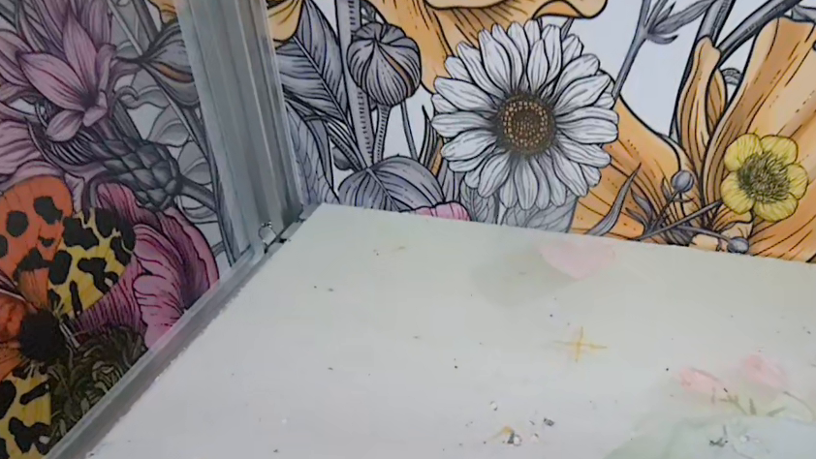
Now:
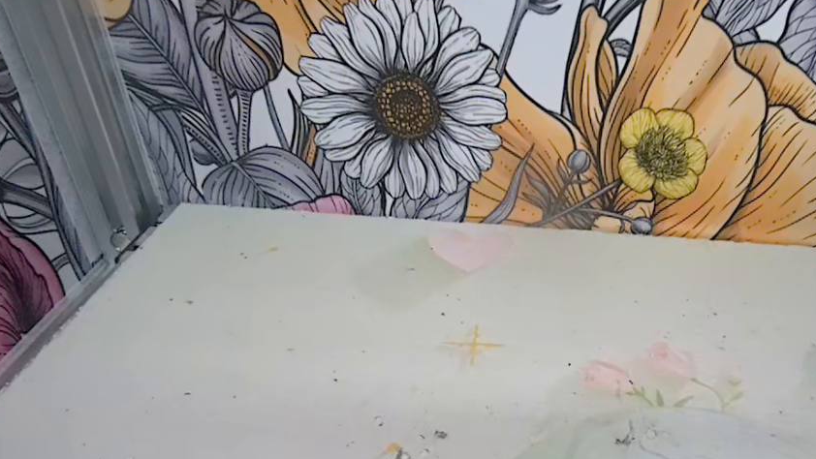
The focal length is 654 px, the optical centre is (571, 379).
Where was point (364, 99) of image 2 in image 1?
[489, 116]
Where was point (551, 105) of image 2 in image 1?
[661, 127]
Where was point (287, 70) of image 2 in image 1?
[423, 88]
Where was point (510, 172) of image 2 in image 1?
[616, 189]
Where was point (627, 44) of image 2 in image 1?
[738, 73]
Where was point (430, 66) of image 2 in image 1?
[551, 88]
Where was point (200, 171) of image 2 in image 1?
[338, 176]
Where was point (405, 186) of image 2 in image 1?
[518, 197]
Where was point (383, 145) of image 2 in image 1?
[501, 159]
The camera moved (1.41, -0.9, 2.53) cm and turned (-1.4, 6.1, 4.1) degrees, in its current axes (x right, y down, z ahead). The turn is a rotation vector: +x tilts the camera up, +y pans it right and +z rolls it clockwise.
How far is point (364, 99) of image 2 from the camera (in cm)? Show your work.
In image 1: (489, 116)
Lens distortion: small, but non-square pixels can throw off triangulation
Depth ≈ 41.4 cm
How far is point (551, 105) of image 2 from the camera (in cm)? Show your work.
In image 1: (661, 127)
Lens distortion: small, but non-square pixels can throw off triangulation
Depth ≈ 41.5 cm
